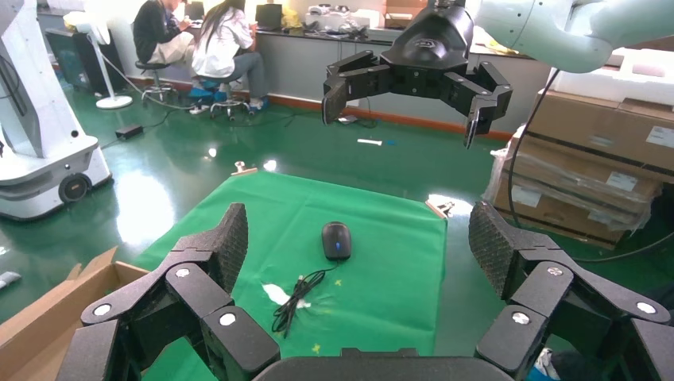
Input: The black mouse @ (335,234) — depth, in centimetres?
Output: It's roughly 69.6 cm from the lens.
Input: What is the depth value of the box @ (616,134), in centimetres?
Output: 132.6 cm from the camera.
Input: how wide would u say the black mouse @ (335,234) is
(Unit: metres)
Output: Roughly 0.056 m.
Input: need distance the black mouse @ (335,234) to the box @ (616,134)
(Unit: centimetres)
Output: I get 129.1 cm.
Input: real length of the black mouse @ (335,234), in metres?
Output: About 0.080 m.
